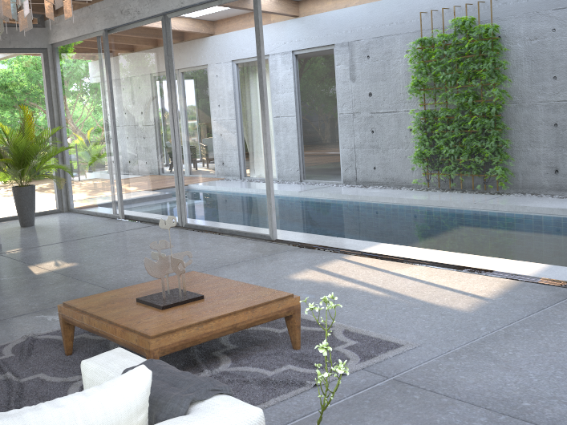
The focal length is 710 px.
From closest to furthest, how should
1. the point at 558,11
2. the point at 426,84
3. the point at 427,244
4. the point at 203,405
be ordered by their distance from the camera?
the point at 203,405
the point at 427,244
the point at 558,11
the point at 426,84

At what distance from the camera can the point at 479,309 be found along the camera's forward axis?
4.93 meters

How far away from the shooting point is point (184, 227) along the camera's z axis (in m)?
9.18

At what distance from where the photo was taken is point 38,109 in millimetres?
11250

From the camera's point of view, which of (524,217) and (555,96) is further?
(555,96)

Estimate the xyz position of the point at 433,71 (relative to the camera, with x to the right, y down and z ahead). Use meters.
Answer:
(2.25, -2.12, 10.73)

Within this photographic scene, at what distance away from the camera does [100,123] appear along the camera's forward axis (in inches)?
409

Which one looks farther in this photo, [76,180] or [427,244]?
[76,180]

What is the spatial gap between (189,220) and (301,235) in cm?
173

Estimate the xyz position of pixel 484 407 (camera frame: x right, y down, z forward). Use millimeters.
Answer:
(941, 913, 3415)

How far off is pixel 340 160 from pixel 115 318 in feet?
29.9

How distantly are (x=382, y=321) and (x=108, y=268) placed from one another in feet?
10.7

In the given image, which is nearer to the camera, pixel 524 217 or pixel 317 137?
pixel 524 217

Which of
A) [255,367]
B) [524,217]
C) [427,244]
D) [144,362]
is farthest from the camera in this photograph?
[524,217]

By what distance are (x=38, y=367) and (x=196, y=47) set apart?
5133mm

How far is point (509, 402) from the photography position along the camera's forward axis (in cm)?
345

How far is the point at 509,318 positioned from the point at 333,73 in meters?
8.54

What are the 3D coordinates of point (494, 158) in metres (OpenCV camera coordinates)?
(2.97, -0.77, 10.13)

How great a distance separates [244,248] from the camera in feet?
24.8

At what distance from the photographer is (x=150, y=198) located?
386 inches

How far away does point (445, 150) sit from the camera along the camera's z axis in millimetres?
10608

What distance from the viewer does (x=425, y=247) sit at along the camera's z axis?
7.35 m

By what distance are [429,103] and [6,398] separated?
8.24 m
